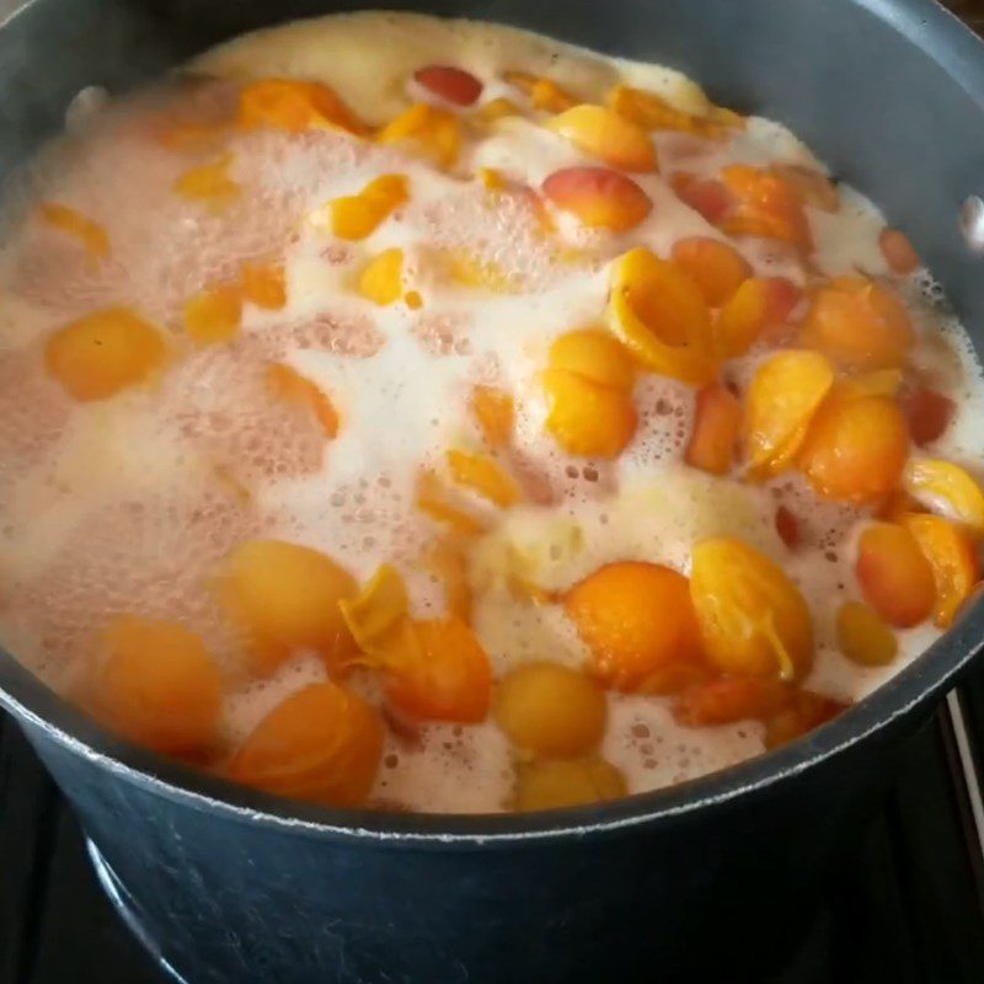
How far does the camera sit from point <235, 645>?
0.526 m
How far away from the viewer does the cooked fruit at <314, 748> sit?
0.497 m
Can you tell if point <349, 417> is more than 0.4 m away from the camera? Answer yes or no.
yes
Give me the range from the camera to point <872, 445>.
0.575 m
what is distance of point <832, 428> to the camera
0.579 m
